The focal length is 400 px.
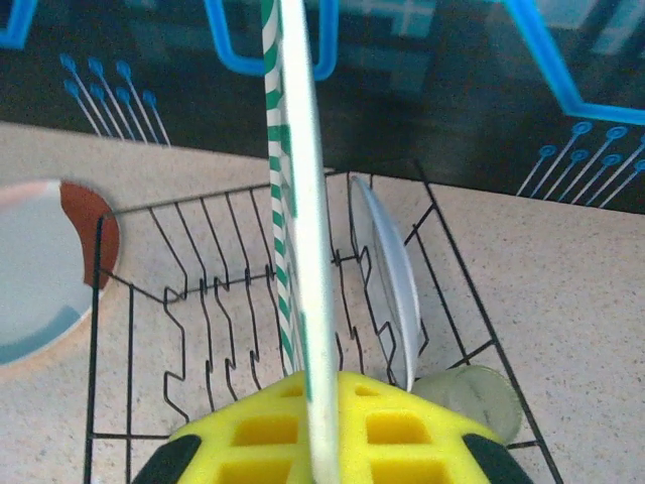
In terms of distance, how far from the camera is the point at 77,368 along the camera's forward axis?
0.425 m

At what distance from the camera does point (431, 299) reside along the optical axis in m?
0.464

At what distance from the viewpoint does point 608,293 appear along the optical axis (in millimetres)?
469

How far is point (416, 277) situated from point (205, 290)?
253mm

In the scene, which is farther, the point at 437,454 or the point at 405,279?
the point at 405,279

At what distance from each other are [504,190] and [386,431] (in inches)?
20.89

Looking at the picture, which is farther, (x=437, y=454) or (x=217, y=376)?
(x=217, y=376)

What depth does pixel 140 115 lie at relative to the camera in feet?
1.764

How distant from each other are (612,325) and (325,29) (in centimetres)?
45.5

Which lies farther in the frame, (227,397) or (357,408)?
(227,397)

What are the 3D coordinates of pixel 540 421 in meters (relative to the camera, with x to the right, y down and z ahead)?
(0.222, 0.180, 0.400)

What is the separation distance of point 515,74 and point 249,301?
1.221 ft

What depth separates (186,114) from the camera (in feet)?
1.706

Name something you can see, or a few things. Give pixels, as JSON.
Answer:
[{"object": "pale plate", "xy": [389, 272]}]

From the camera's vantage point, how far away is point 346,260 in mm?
487

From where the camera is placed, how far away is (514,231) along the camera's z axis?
51.1 cm

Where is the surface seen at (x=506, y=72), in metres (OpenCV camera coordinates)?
(0.183, -0.175, 0.392)

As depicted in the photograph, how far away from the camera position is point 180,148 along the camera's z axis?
0.578 metres
